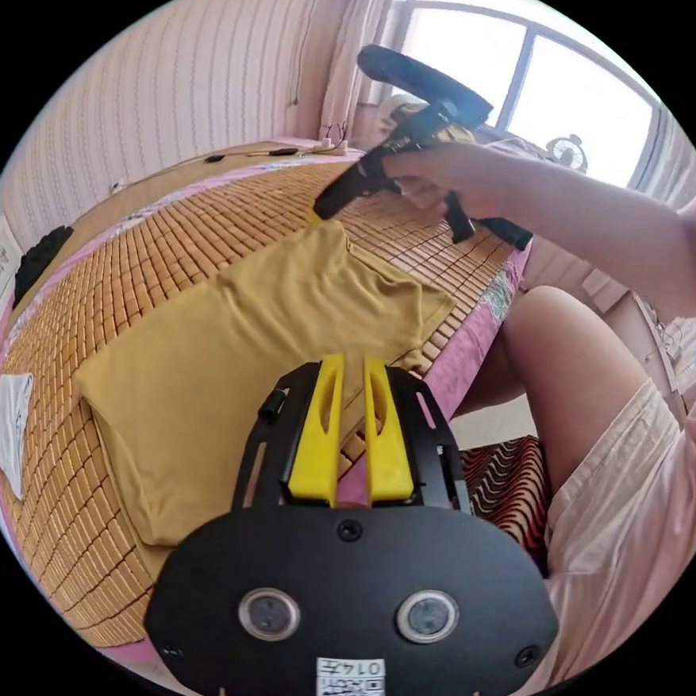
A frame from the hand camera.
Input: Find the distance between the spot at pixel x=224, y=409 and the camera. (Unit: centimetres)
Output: About 21.9 centimetres from the camera.
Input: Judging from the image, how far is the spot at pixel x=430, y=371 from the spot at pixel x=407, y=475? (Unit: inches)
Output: Somewhere around 9.1 inches.
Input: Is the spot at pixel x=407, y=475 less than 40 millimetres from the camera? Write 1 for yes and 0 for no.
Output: 0
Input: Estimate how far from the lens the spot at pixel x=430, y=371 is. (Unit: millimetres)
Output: Roughly 275 millimetres.
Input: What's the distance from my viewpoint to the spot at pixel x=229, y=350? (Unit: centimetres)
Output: Maybe 25.9 centimetres.
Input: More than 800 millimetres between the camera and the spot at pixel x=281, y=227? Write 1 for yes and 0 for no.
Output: 0
